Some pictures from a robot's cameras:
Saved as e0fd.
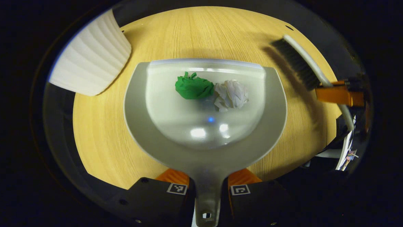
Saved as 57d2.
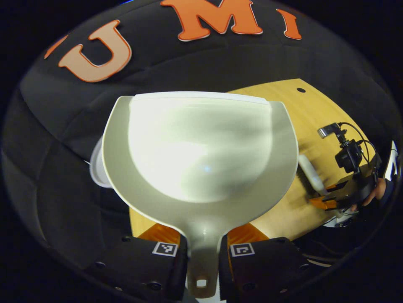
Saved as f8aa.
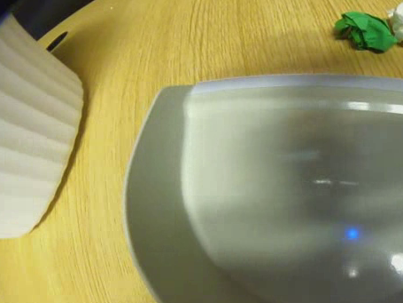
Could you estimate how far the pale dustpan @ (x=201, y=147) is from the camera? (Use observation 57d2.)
14.9 cm
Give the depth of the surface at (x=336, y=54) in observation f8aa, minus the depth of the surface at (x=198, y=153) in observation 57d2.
5.2 cm
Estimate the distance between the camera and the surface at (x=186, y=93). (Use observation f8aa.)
18.4 cm
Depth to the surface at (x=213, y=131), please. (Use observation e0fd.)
14.3 cm
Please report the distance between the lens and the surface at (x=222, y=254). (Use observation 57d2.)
6.0 cm
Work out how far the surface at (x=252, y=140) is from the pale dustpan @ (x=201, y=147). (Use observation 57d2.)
6.0 cm
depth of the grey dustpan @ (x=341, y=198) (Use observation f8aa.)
12.9 cm
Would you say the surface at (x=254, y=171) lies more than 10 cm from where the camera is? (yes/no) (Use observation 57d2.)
yes
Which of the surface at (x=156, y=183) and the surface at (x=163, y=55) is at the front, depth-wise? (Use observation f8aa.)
the surface at (x=156, y=183)
